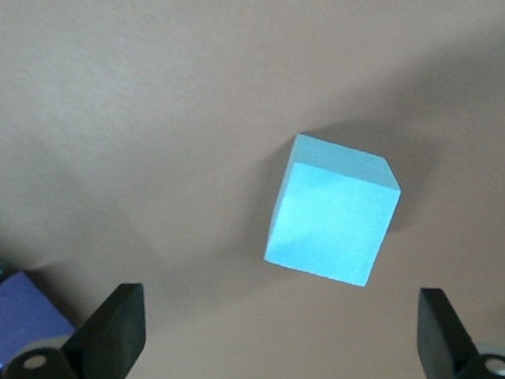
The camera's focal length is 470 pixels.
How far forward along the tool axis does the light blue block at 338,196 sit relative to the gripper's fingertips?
3.4 in.
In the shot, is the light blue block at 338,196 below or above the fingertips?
Above.
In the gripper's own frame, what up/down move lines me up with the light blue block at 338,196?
0.9 in up.
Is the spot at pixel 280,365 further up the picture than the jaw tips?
No.
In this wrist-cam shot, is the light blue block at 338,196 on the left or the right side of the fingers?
Right.
